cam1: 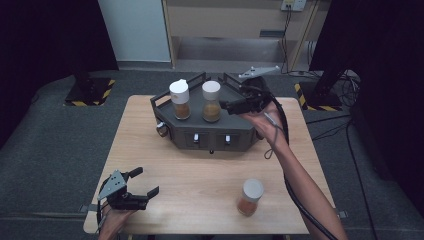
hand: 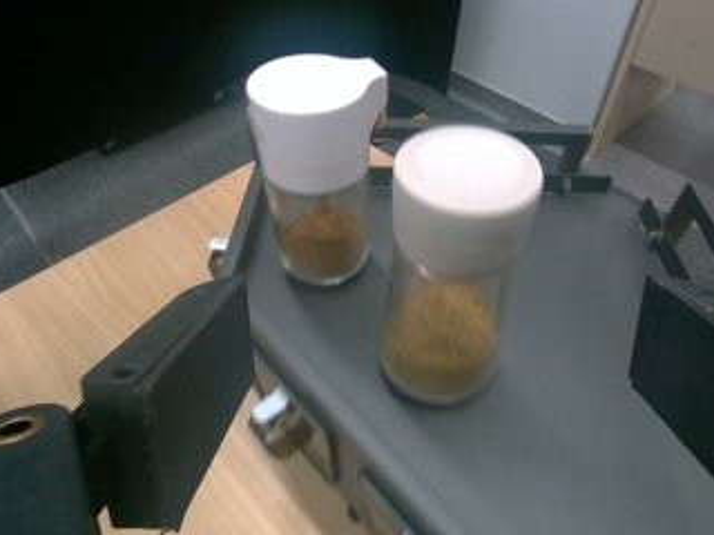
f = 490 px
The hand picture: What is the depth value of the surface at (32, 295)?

21.7 inches

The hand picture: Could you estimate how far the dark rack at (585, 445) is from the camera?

10.7 inches

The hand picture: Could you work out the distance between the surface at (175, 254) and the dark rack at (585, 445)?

18.7 inches

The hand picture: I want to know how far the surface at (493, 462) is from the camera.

10.5 inches

